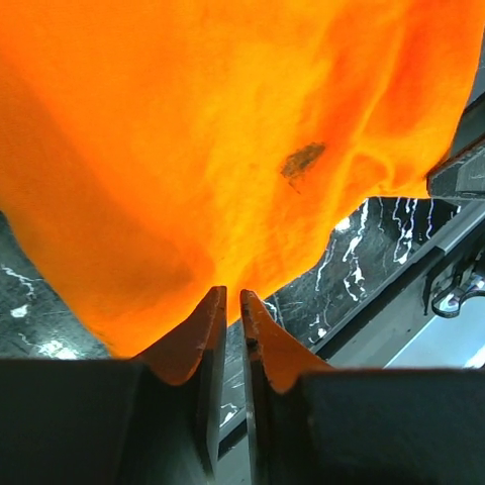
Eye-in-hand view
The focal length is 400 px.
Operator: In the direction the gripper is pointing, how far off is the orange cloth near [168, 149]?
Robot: 1.2 in
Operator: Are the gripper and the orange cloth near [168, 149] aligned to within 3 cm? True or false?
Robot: False
